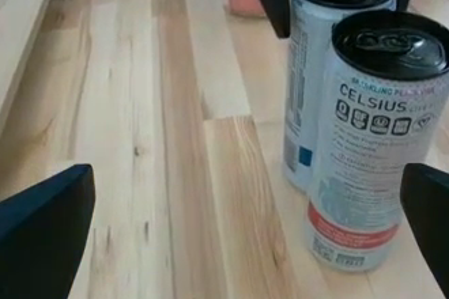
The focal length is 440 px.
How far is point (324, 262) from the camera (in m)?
0.294
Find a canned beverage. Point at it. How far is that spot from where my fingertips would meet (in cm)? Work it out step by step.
Where the fingertips would meet: pixel (249, 186), depth ~ 11.0 cm
Canned beverage: pixel (392, 56), depth ~ 19.8 cm
Ahead = object depth - fingertip depth = 19.8 - 11.0 = 8.8 cm
Right of the fingertips ~ 7.3 cm
Down from the fingertips ~ -4.3 cm
Distance = sqrt(ahead**2 + right**2 + down**2) = sqrt(8.8**2 + 7.3**2 + (-4.3)**2) = 12.2 cm
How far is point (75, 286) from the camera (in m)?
0.291
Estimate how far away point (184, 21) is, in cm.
54.2
